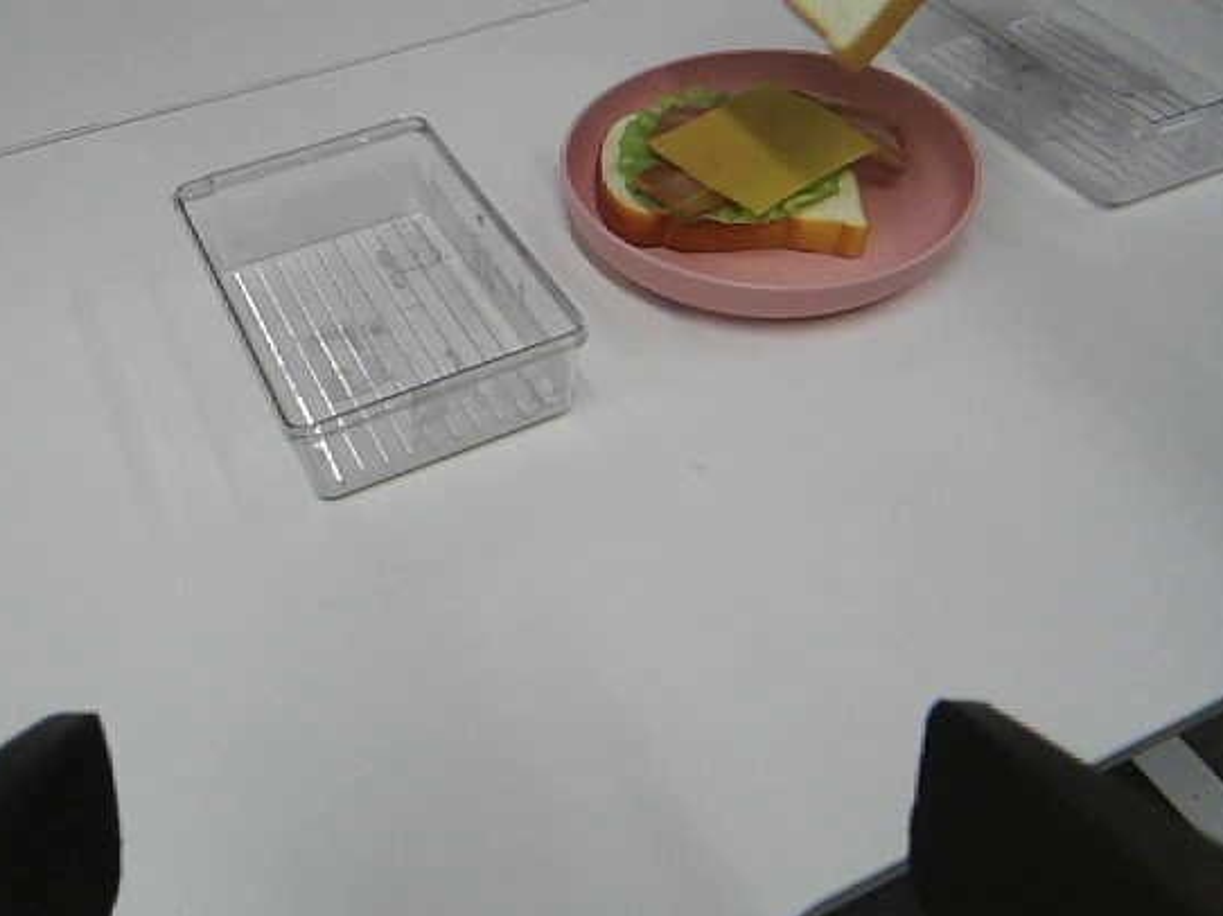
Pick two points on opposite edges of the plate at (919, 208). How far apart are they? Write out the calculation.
Actual size ≈ 20.5 cm
Opposite edges: (565, 183), (980, 183)
Size in pixels = 980 - 565 = 415 px
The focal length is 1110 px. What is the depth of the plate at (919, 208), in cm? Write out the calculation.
Distance from the camera = focal length · actual size / size in pixels = 1110 · 20.5 / 415 = 54.8 cm
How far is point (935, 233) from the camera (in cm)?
55.3
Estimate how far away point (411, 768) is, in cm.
39.0
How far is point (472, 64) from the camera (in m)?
0.704
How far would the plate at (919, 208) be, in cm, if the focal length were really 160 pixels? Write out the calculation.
Distance from the camera = focal length · actual size / size in pixels = 160 · 20.5 / 415 = 7.9 cm
